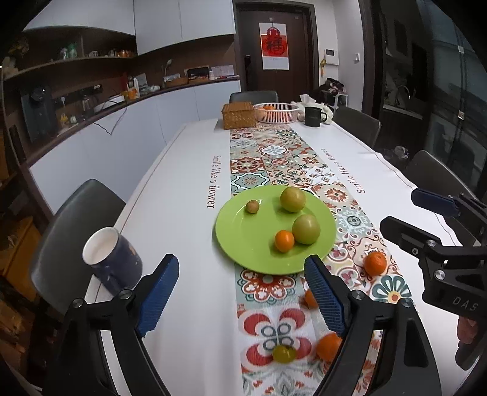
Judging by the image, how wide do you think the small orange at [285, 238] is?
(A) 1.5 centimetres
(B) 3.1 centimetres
(B) 3.1 centimetres
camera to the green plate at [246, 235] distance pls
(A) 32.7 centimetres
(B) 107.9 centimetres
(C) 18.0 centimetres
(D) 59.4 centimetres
(A) 32.7 centimetres
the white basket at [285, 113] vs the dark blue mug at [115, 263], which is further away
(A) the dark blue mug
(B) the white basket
(B) the white basket
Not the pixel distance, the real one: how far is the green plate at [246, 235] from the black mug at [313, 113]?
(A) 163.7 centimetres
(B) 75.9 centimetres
(B) 75.9 centimetres
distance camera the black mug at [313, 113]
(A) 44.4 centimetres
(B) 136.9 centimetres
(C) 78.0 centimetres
(C) 78.0 centimetres
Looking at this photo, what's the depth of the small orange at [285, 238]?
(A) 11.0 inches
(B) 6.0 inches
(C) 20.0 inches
(A) 11.0 inches
